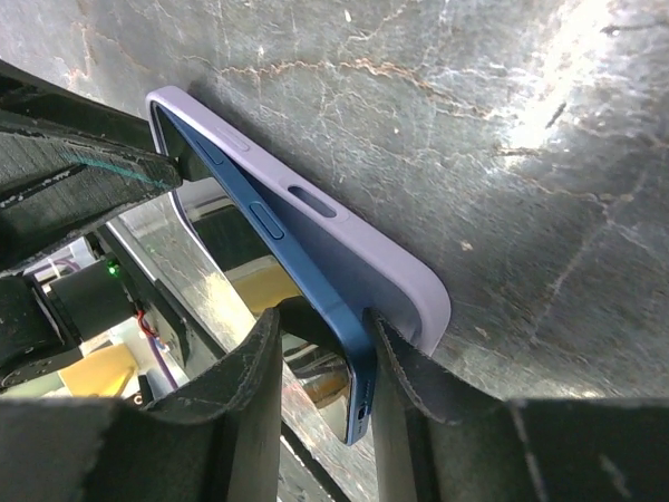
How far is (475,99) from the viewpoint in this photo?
0.09 metres

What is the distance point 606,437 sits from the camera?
32 millimetres

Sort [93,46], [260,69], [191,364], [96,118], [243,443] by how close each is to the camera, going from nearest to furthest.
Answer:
1. [243,443]
2. [260,69]
3. [96,118]
4. [93,46]
5. [191,364]

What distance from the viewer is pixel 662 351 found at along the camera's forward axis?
8.5 centimetres

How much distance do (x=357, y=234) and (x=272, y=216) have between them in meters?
0.03

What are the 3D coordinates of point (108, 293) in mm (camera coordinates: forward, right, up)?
(393, -204, -39)

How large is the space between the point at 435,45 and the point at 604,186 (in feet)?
0.14

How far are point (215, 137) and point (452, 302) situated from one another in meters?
0.10

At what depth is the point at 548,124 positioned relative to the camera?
3.23 inches

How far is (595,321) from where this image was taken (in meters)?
0.09

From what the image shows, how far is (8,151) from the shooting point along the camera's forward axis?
15.1 cm

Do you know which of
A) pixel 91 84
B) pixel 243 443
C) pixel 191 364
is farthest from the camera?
pixel 191 364

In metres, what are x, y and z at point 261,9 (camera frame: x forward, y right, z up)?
(0.126, -0.021, 0.070)

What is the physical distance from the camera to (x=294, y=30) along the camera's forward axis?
0.394ft

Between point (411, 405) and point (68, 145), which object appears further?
point (68, 145)

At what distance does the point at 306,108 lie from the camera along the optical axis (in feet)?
0.43

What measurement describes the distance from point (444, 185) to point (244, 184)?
66 mm

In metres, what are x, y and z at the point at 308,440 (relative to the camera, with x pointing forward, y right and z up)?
(0.273, -0.016, -0.119)

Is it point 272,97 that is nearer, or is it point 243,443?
point 243,443

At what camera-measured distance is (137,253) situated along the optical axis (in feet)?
1.28

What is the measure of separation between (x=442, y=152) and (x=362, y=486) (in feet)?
0.68

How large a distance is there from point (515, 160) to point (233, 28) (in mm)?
100

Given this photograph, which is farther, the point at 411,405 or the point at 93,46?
the point at 93,46
